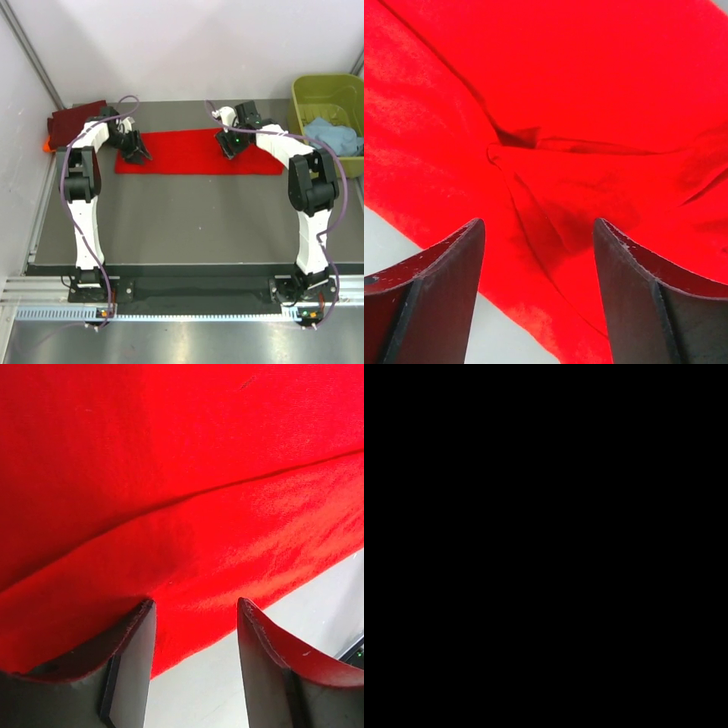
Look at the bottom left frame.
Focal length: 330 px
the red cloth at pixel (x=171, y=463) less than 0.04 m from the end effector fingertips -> No.
